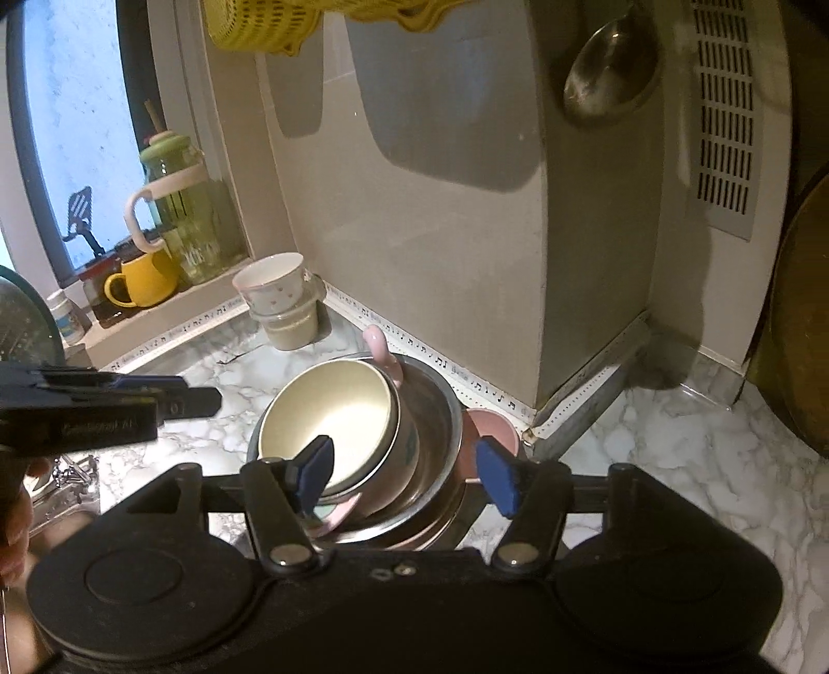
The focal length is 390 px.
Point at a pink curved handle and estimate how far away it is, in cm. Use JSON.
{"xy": [372, 335], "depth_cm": 32.9}
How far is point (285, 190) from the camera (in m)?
0.560
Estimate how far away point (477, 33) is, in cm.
17.7
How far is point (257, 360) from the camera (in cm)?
58.0
